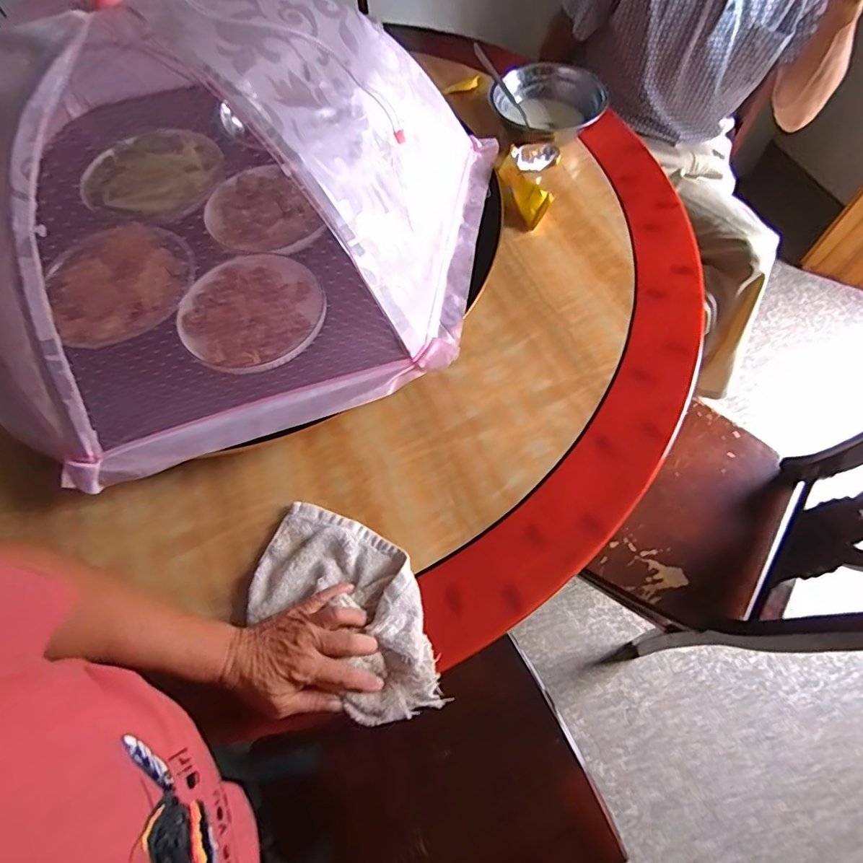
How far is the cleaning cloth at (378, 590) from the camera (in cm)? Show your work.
Edge pixels: (272, 537), (449, 701)
Physical span: about 23.8 cm
Span in pixels = sqrt((449 - 272)^2 + (701 - 537)^2) = 241 px
Focal length: about 490 px
Depth = focal length * physical span / span in pixels = 490 * 23.8 / 241 = 48.4 cm
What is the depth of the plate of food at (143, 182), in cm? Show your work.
Edge pixels: (81, 176), (222, 176)
Physical span: about 20.2 cm
Span in pixels = 222 - 81 = 141 px
Depth = focal length * physical span / span in pixels = 490 * 20.2 / 141 = 70.2 cm
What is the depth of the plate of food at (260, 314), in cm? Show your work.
Edge pixels: (177, 312), (326, 312)
Physical span: about 17.8 cm
Span in pixels = 326 - 177 = 149 px
Depth = focal length * physical span / span in pixels = 490 * 17.8 / 149 = 58.5 cm
